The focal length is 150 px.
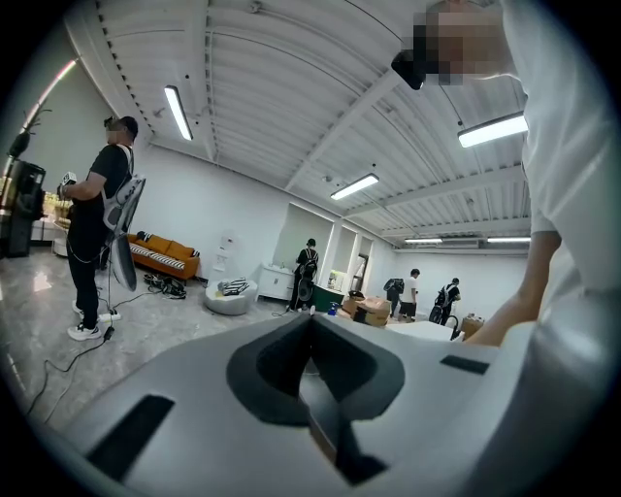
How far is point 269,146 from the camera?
2302 millimetres

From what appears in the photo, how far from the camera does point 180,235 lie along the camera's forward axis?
2.547 m

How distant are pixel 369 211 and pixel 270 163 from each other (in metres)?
2.536

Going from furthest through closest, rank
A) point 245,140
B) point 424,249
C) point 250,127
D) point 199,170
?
1. point 424,249
2. point 199,170
3. point 245,140
4. point 250,127

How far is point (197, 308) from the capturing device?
169.8cm

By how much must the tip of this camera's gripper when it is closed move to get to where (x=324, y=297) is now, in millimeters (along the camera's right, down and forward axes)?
(353, 1232, 3334)

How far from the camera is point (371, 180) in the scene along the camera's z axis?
2037mm

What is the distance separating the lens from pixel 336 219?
441.3cm

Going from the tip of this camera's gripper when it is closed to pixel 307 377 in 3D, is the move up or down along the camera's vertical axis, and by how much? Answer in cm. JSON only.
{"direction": "down", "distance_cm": 32.5}

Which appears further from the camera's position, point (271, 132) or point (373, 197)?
point (373, 197)

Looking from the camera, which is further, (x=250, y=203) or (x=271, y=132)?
(x=250, y=203)

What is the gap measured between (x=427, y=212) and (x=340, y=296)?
9.797 feet

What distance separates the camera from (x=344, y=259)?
454.0 centimetres

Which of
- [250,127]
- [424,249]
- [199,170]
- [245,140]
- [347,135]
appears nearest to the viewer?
[347,135]

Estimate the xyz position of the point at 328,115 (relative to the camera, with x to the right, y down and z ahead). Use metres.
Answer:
(0.236, -1.630, 1.492)

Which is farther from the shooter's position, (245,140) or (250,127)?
(245,140)

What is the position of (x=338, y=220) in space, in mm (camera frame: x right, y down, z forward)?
(874, -743, 4427)

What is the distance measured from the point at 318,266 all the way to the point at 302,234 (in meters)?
1.037

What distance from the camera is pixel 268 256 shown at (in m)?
3.441

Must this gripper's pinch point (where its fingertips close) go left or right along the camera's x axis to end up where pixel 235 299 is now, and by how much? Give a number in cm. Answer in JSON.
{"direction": "left", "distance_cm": 108.6}

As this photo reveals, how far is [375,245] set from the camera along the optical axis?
4807 mm

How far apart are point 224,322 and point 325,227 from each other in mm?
3440

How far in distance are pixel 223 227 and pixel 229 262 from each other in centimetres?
79.2

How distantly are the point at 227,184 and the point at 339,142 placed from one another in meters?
2.598

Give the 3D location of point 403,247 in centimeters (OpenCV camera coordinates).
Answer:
(340.7, 7.9, 482.5)

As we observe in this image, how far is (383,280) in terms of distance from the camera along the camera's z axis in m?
4.865

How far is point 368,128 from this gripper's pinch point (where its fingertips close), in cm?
220.2
